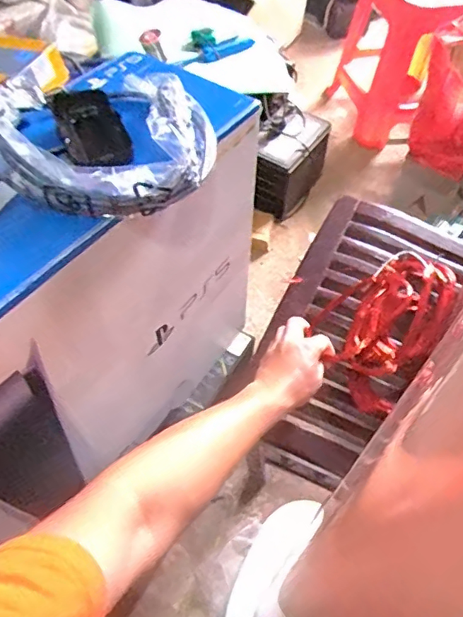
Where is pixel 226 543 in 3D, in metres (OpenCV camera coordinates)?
(-0.007, 0.454, 0.980)

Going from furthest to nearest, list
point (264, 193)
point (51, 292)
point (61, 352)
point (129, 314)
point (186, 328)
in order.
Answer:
point (264, 193) → point (186, 328) → point (129, 314) → point (61, 352) → point (51, 292)

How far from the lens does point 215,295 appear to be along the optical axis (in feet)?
2.12

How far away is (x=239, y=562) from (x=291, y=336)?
54.3cm

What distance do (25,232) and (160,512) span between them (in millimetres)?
252

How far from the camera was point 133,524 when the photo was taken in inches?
15.40

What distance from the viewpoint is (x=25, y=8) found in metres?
1.46

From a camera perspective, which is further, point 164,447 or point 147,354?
point 147,354

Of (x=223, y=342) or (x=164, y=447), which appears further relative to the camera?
(x=223, y=342)

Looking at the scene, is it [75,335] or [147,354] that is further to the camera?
[147,354]

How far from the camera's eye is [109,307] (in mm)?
460

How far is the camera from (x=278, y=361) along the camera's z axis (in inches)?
23.59

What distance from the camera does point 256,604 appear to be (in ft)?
3.03

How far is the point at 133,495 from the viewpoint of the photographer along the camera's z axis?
40.9 cm

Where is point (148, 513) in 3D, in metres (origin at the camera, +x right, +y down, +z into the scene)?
(-0.066, 0.164, 0.411)

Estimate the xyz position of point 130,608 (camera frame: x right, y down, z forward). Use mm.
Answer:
(-179, 539, 929)

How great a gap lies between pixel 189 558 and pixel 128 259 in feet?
2.42

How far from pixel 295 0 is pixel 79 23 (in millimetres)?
751

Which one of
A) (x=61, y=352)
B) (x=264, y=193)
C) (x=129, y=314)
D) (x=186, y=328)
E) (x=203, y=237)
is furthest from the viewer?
(x=264, y=193)

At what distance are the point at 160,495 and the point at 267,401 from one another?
171 millimetres

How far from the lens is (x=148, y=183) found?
38.1 cm

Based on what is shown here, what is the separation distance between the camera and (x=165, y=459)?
0.45 m

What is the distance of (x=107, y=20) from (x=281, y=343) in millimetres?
1042
